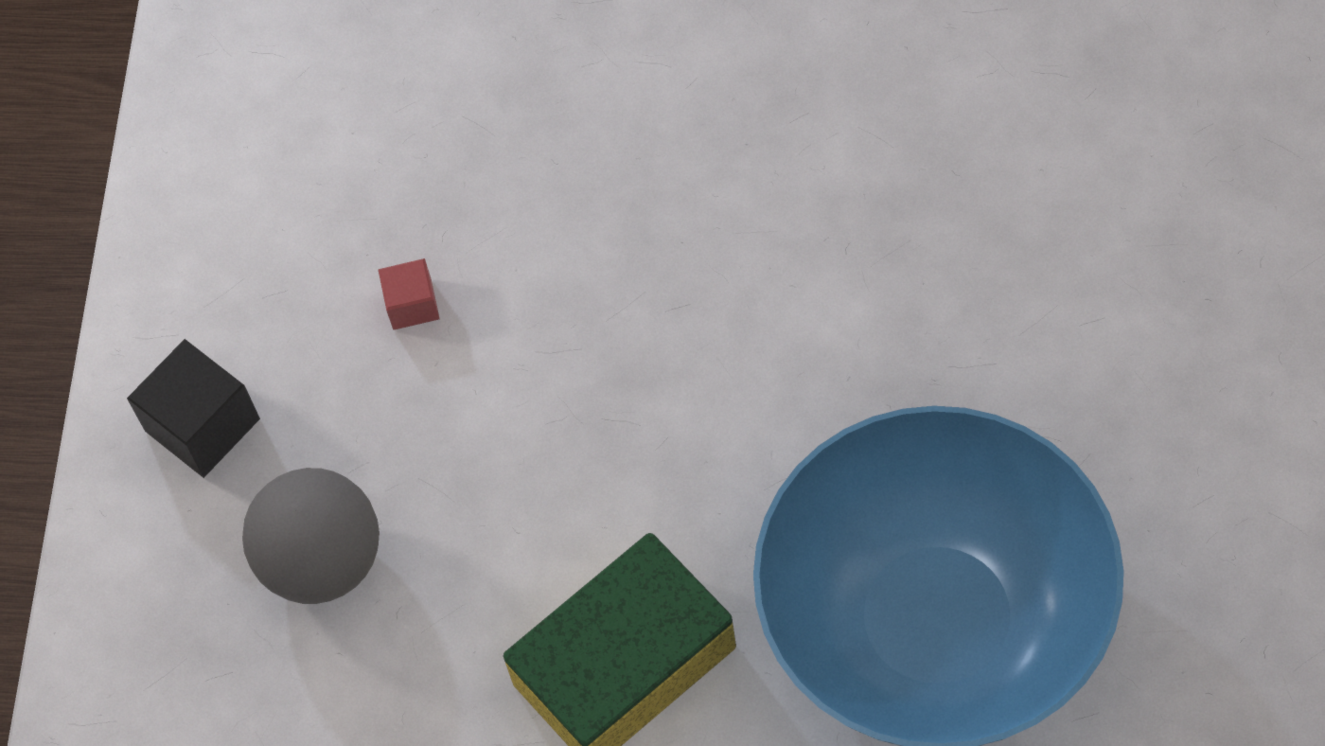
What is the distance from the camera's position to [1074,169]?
5.165ft

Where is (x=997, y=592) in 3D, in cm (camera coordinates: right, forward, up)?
(16.3, 147.2, -10.7)

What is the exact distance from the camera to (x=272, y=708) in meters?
1.478

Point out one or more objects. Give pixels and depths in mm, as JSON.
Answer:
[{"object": "bowl", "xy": [938, 577], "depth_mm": 1477}, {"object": "block", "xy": [408, 293], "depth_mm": 1544}]

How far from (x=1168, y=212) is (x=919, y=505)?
0.699ft

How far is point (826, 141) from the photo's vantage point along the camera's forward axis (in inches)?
62.71

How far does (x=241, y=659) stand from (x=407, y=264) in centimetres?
22.0

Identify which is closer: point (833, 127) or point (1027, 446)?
point (1027, 446)

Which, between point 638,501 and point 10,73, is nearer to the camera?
point 638,501

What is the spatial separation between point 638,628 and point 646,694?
33 millimetres

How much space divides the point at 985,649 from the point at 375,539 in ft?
0.988

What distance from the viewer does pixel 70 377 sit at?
242.2 centimetres

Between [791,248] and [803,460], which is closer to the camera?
[803,460]

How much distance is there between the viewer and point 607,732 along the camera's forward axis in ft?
4.676

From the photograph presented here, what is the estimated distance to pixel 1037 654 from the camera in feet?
4.754

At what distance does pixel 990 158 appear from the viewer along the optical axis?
1581 mm

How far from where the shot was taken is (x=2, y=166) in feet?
8.244

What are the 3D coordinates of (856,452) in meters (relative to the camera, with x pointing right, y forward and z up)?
(0.095, 1.467, -0.039)
